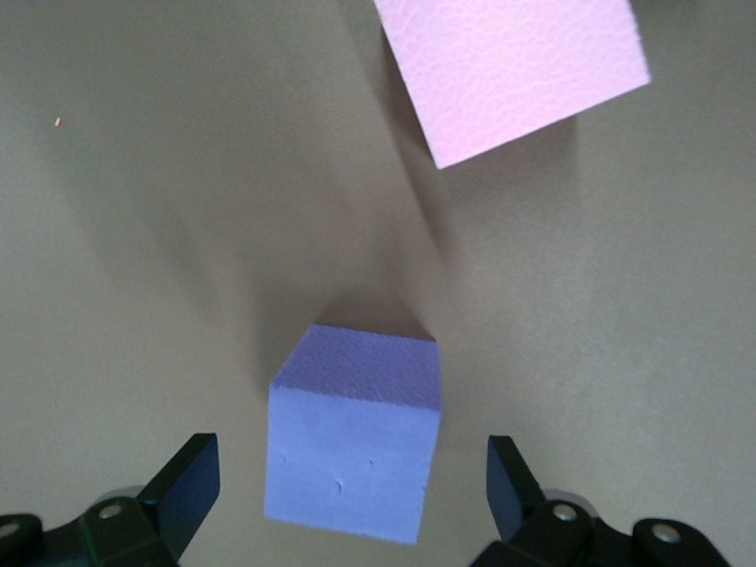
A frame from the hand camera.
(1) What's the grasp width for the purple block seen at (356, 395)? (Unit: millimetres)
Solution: about 56 millimetres
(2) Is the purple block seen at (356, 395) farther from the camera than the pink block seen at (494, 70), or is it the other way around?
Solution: the purple block
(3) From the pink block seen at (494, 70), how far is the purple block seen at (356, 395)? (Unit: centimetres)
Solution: about 10.7 centimetres
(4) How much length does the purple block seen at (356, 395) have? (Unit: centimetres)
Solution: about 7.9 centimetres
